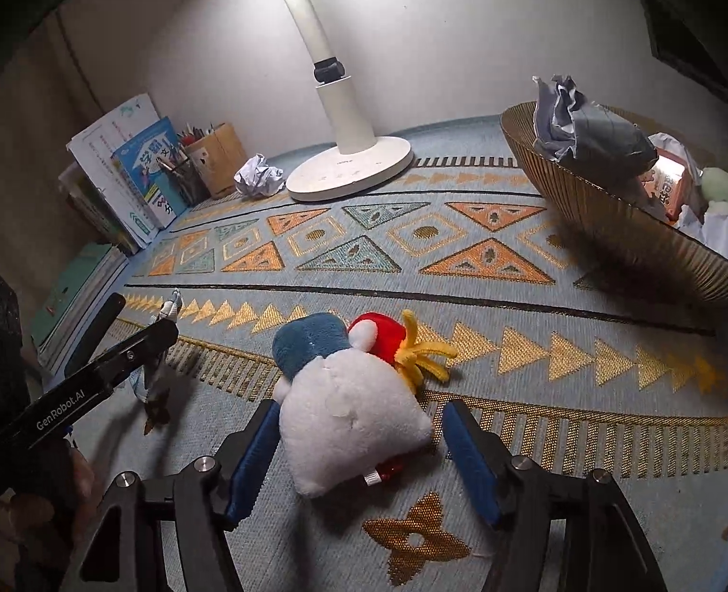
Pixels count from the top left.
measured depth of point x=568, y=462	3.4 inches
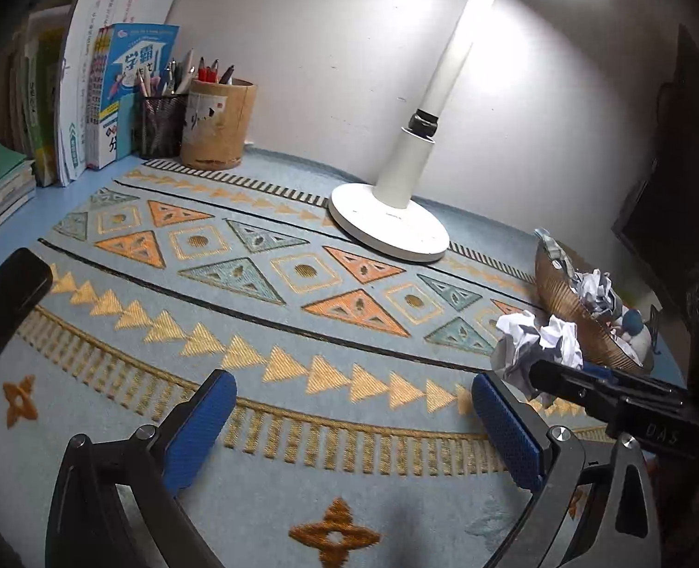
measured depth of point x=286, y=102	13.6 inches
